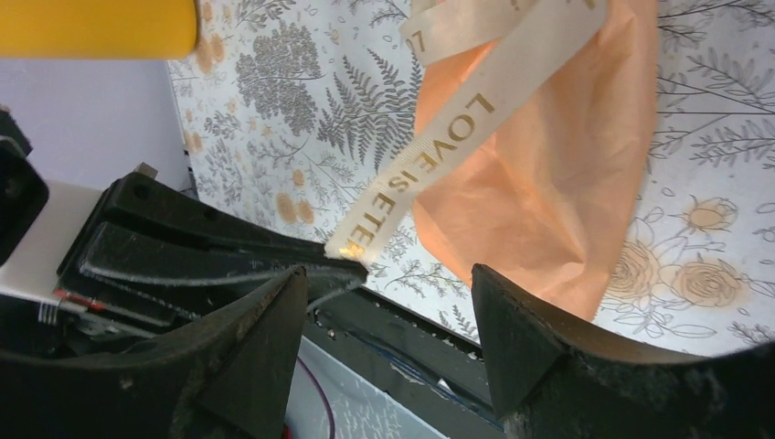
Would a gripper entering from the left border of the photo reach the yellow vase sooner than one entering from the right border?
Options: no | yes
yes
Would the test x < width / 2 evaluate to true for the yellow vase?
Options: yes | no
yes
